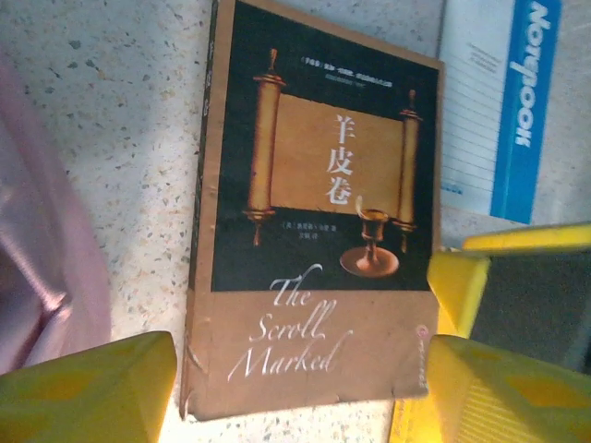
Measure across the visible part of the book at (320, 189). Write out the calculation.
True span ~ 20.9 cm
Edges: (305, 405), (332, 23)
Span in the image = sqrt((332 - 305)**2 + (405 - 23)**2) = 383 px
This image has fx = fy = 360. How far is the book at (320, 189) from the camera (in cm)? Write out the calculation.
Distance = focal length * true span / span in the image = 360 * 20.9 / 383 = 19.6 cm
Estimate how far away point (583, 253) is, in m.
0.115
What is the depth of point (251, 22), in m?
0.174
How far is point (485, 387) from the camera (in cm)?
6.6
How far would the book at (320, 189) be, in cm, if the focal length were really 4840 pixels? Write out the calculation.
Distance = focal length * true span / span in the image = 4840 * 20.9 / 383 = 264.1 cm
